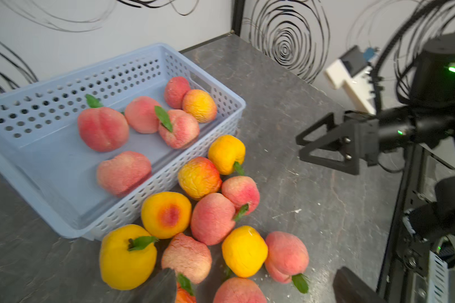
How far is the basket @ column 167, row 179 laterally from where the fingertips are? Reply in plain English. 14.5 cm left to line up with the basket @ column 167, row 179.
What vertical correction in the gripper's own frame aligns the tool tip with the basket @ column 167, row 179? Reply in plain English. The TCP, moving up or down in the gripper's frame to center on the basket @ column 167, row 179, needs to go 6.8 cm down.
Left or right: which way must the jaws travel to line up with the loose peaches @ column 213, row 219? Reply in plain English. I'd say left.
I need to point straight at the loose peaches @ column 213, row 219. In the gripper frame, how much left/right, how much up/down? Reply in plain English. Aligning the claw with the loose peaches @ column 213, row 219 in the tool frame takes 5.9 cm left and 9.5 cm down.
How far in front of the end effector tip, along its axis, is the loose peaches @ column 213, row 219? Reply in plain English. Looks like 14.9 cm.
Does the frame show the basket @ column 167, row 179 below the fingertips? No.
